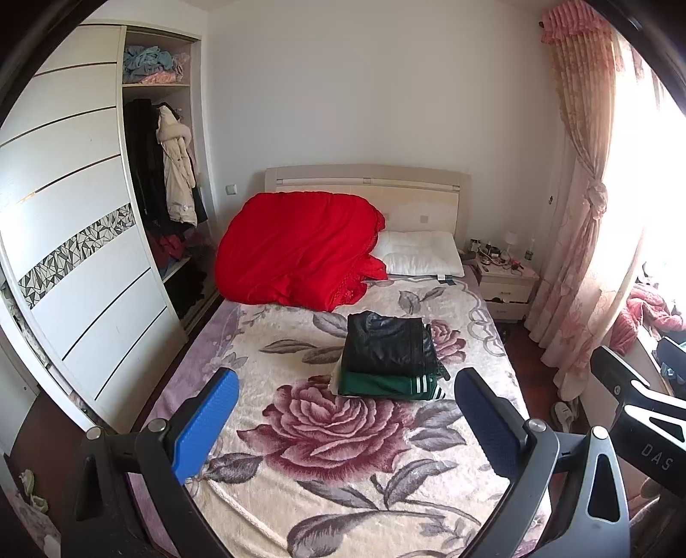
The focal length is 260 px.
1. Can you see whether the spot at (487, 268) or the spot at (350, 306) is farther from the camera?
The spot at (487, 268).
2. Range to the spot at (242, 272)?
Approx. 3.8 feet.
3. Is the spot at (451, 481) or the spot at (465, 148) the nearer one?
The spot at (451, 481).
